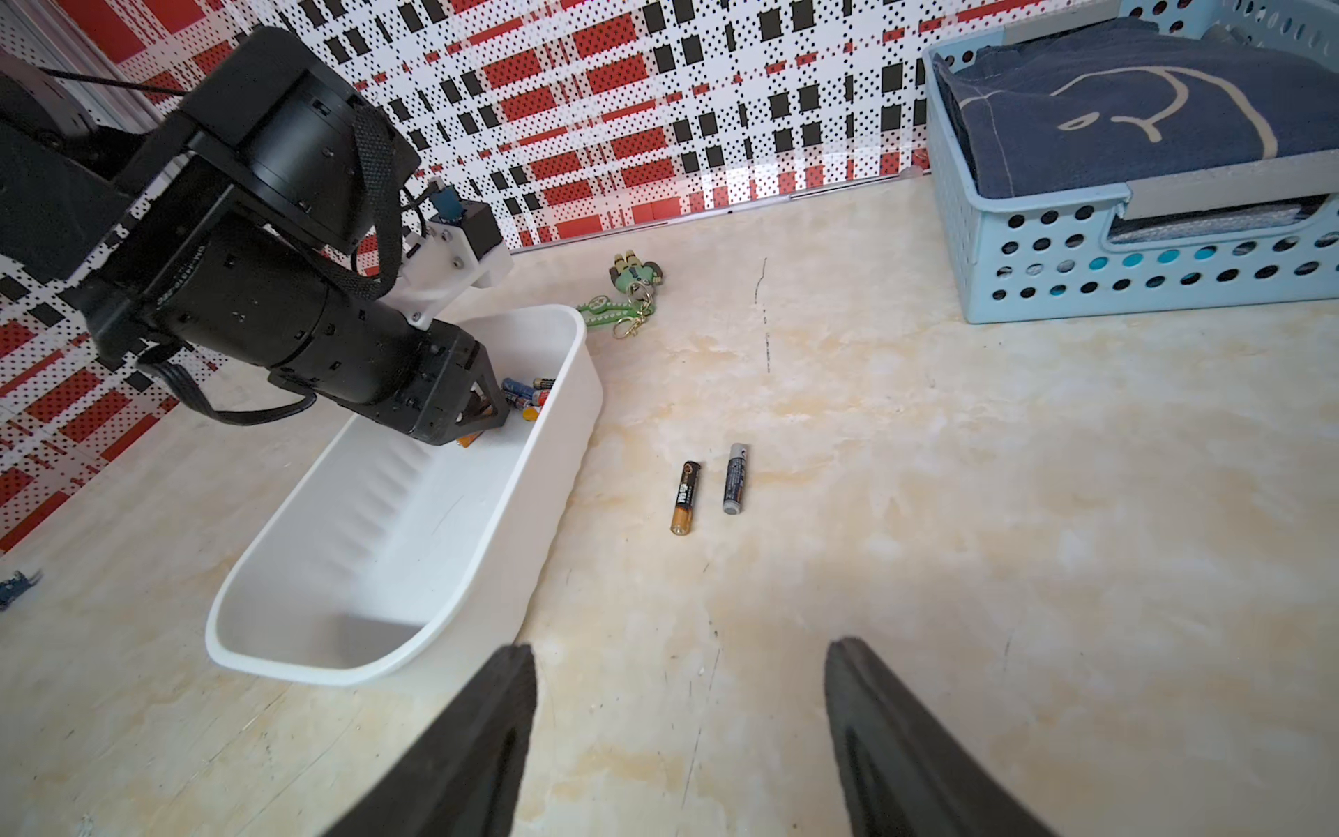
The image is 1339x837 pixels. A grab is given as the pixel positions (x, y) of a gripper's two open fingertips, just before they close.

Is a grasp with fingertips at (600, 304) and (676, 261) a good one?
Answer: Yes

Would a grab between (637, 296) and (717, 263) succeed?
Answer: No

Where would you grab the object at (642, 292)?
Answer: [[612, 299], [668, 270]]

